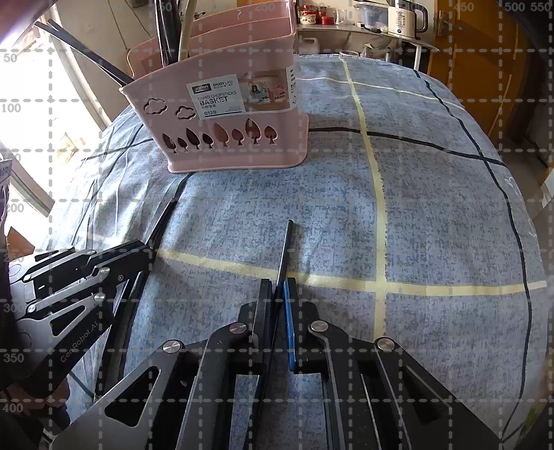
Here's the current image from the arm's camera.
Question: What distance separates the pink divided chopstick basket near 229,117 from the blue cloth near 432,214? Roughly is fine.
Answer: About 17 centimetres

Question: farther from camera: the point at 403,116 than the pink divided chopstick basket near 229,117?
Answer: Yes

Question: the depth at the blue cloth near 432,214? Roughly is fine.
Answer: About 13 centimetres

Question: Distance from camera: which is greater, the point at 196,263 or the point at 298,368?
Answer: The point at 196,263

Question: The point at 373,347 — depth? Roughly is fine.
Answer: About 6 centimetres

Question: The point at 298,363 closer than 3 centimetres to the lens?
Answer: No

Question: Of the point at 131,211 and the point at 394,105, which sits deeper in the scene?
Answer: The point at 394,105

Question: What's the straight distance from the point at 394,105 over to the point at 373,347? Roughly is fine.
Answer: About 28 centimetres

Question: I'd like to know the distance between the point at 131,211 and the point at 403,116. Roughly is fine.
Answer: About 33 centimetres

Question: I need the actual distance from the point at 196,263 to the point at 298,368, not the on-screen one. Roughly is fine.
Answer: About 10 centimetres

